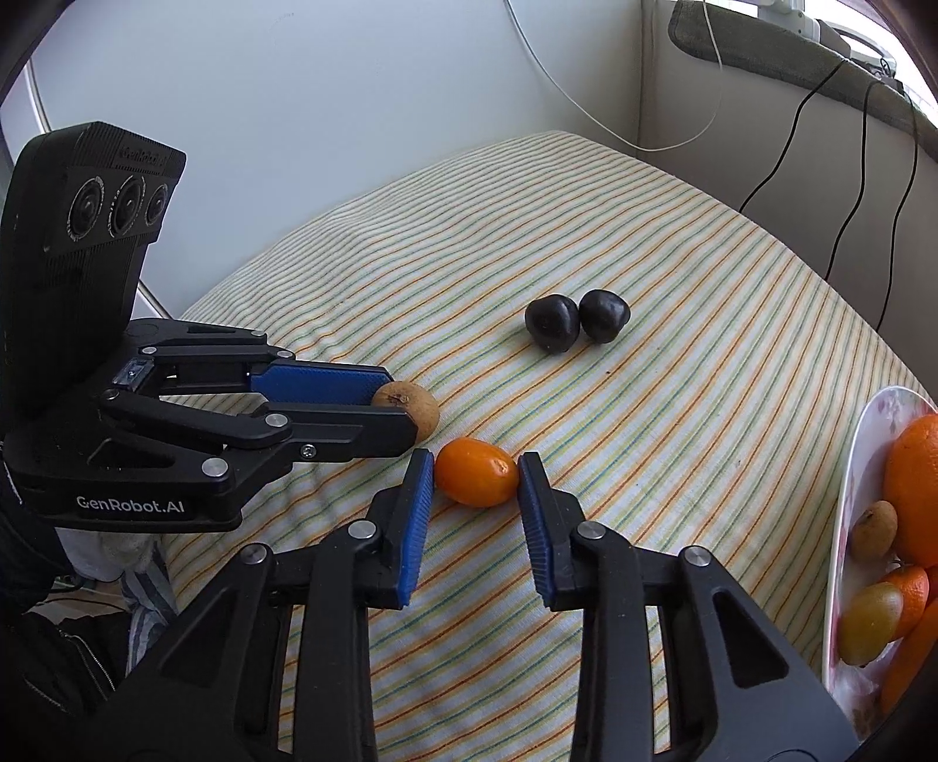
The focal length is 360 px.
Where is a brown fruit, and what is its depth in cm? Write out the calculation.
Position in the image: (405, 395)
Endpoints: (385, 384), (435, 428)
Size in the image = √((435 - 385)² + (428 - 384)²) = 67 px
Actual size ≈ 2.5 cm
Distance from the camera = focal length × actual size / size in the image = 360 × 2.5 / 67 = 13.4 cm
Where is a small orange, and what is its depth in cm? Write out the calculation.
Position in the image: (473, 472)
Endpoints: (465, 505), (486, 443)
Size in the image = √((486 - 465)² + (505 - 443)²) = 65 px
Actual size ≈ 2.2 cm
Distance from the camera = focal length × actual size / size in the image = 360 × 2.2 / 65 = 12.2 cm
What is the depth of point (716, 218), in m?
0.20
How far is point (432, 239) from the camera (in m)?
0.22
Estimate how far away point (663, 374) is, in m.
0.14
